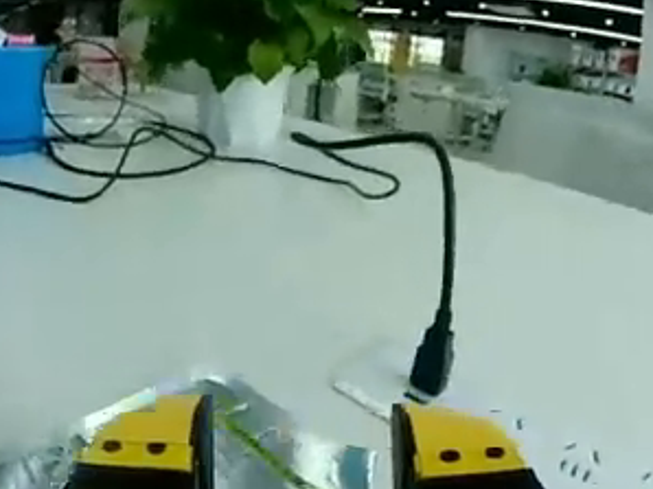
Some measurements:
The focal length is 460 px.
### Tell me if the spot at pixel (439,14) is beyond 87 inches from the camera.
yes

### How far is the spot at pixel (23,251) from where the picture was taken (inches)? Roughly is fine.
12 inches

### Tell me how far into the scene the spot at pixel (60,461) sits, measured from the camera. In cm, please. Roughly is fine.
14 centimeters

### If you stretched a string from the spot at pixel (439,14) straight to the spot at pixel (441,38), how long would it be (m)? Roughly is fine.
0.40 meters

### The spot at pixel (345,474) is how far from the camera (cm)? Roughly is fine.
17 centimeters

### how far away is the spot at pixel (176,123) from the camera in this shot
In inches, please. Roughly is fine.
32 inches

